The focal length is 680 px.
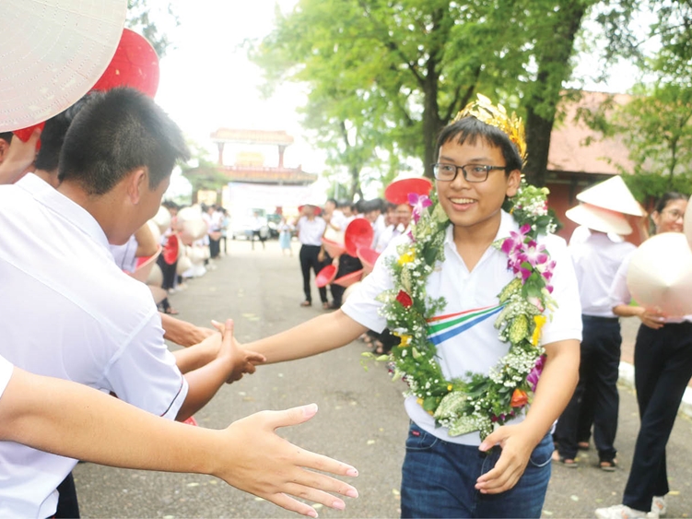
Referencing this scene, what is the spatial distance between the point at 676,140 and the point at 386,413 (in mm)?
16892

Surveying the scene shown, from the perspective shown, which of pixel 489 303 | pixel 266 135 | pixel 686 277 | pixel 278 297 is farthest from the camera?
pixel 266 135

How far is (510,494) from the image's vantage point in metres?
2.45

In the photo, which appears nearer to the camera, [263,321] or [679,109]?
[263,321]

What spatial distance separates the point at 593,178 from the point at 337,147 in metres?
10.8

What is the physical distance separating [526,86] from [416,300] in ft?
32.1

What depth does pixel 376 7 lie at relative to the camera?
1426 centimetres

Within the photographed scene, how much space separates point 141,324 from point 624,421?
19.1 ft

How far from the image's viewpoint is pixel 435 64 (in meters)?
15.2

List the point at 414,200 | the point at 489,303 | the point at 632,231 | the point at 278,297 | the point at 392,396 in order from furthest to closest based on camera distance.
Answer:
1. the point at 278,297
2. the point at 392,396
3. the point at 632,231
4. the point at 414,200
5. the point at 489,303

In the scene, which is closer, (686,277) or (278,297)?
(686,277)

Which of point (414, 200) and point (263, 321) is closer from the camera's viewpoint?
point (414, 200)

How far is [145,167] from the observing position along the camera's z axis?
2001 millimetres

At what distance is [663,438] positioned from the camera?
13.9ft

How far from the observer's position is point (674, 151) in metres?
20.0

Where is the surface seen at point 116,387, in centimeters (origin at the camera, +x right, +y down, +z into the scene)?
(-63, 35, 185)

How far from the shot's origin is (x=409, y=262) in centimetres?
270

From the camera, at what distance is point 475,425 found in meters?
2.49

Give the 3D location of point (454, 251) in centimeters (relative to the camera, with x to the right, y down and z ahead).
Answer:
(44, -3, 272)

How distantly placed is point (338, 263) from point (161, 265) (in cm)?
373

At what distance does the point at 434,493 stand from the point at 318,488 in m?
1.21

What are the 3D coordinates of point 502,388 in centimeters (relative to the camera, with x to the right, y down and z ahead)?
(58, 48, 250)

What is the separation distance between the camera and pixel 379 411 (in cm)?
641
